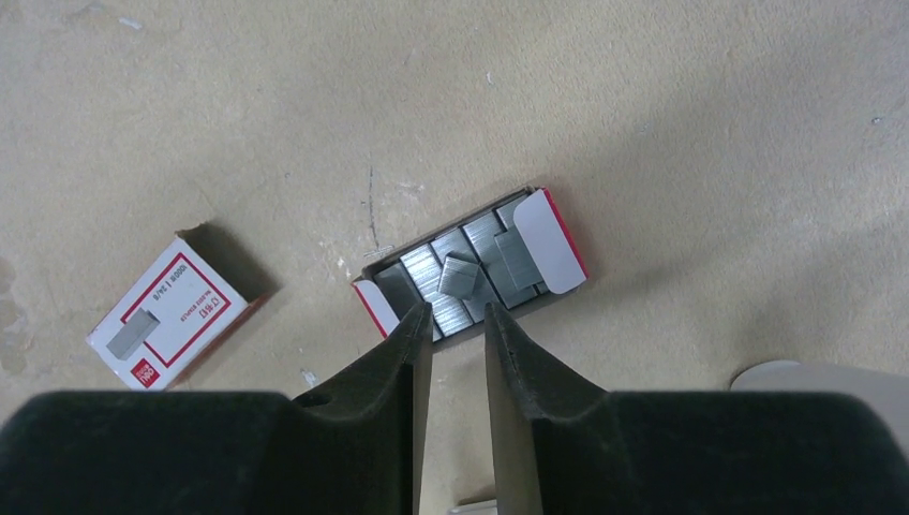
Which direction, left or right, aligns the end effector with the staple tray at [545, 245]?
right
Report the distance the staples at [482, 245] lies ahead of the fingertips along the gripper's heading. (Unit: centimeters) A rough figure will do. Digits only.
3
What's the approach-axis offset to the staple tray at [545, 245] from the fingertips? (Unit: centimeters) A rough figure will do. Digits only.
2
